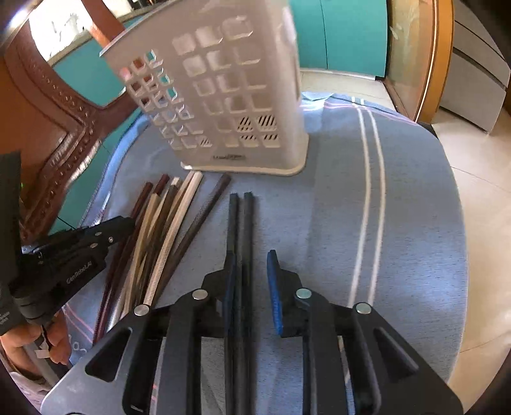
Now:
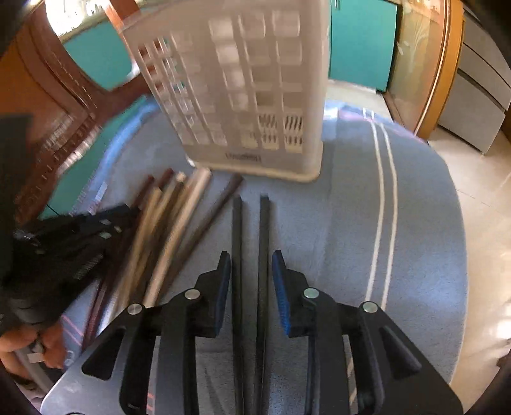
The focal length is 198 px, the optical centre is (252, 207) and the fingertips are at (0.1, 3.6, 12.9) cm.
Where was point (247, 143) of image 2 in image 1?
[230, 144]
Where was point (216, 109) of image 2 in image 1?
[195, 116]
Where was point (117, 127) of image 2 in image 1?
[116, 139]
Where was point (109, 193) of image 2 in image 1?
[111, 201]
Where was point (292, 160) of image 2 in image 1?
[272, 156]
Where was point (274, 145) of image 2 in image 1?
[254, 143]
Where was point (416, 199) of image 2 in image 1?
[405, 184]
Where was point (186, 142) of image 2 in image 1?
[175, 148]
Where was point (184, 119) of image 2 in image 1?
[170, 127]
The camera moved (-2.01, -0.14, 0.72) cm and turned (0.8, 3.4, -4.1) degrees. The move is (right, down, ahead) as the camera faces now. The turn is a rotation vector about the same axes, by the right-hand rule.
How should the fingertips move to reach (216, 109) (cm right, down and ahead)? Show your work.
Same point in image 1: (195, 116)
Lens distortion: significant, but it mostly cancels in the depth
With the camera's turn undone = (195, 116) rotated by (-0.8, -3.4, 4.1) degrees = (189, 113)
Parallax in x = 189 − 216 = -27 px
Pixels from centre = 189 − 252 = -63 px
Depth = (focal length × move right − pixels from centre × move ahead) ÷ parallax = (198 × (-2.01) − (-63) × 0.72) ÷ (-27) = (-397.98 − (-45.36)) ÷ (-27) = -352.62 ÷ (-27) = 13.1 cm
Right of the camera ≈ -2.7 cm
Down from the camera ≈ -7.2 cm
Offset = (right, down, depth) − fingertips = (-2.7, -7.2, 13.1) − (0.1, 3.6, 12.9) = (-2.8, -10.8, 0.2) cm
Would closing now pinch that exact spot? no
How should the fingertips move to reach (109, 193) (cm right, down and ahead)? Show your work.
Same point in image 1: (111, 201)
Lens distortion: significant, but it mostly cancels in the depth
With the camera's turn undone = (111, 201) rotated by (-0.8, -3.4, 4.1) degrees = (93, 193)
Parallax in x = 93 − 109 = -16 px
Pixels from centre = 93 − 252 = -159 px
Depth = (focal length × move right − pixels from centre × move ahead) ÷ parallax = (198 × (-2.01) − (-159) × 0.72) ÷ (-16) = (-397.98 − (-114.48)) ÷ (-16) = -283.5 ÷ (-16) = 17.7 cm
Right of the camera ≈ -16.0 cm
Down from the camera ≈ -1.6 cm
Offset = (right, down, depth) − fingertips = (-16.0, -1.6, 17.7) − (0.1, 3.6, 12.9) = (-16.1, -5.2, 4.8) cm
Would closing now pinch that exact spot? no
